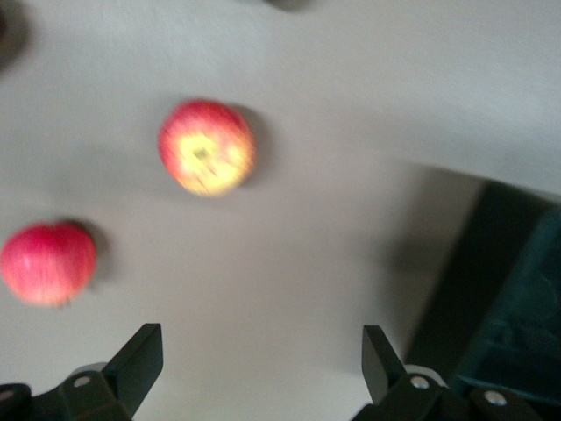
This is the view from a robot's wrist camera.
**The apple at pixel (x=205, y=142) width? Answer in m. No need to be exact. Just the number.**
0.07

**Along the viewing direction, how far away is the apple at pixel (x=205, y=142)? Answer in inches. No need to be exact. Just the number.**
10

